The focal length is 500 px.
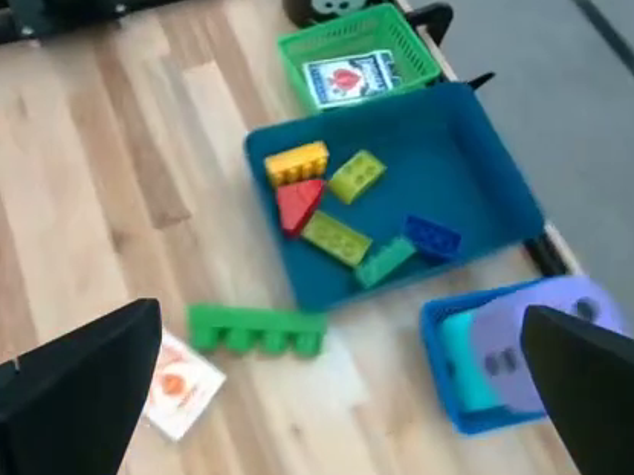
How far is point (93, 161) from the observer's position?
0.519 meters

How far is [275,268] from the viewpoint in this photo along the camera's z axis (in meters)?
0.500

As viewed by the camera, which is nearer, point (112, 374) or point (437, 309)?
point (112, 374)

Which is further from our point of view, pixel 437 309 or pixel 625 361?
pixel 437 309

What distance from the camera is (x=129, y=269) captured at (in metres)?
0.480

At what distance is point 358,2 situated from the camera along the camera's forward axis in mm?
576

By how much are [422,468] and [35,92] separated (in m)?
0.560

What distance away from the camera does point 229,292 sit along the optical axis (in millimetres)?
484

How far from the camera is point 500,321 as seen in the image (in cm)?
36.1

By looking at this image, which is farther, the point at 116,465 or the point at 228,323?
the point at 228,323

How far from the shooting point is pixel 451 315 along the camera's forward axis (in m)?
0.453

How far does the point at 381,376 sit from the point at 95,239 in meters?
0.311

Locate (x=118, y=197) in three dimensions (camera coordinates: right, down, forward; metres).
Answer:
(-0.207, -0.041, 0.507)

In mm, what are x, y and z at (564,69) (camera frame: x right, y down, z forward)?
(896, -610, 1827)

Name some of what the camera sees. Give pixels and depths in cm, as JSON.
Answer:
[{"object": "green brick", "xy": [255, 330], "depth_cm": 45.0}, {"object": "card", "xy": [179, 385], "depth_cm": 42.7}]

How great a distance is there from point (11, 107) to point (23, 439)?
58.2 cm

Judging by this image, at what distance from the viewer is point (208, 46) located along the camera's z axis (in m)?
0.595

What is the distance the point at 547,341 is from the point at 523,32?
6.800 feet
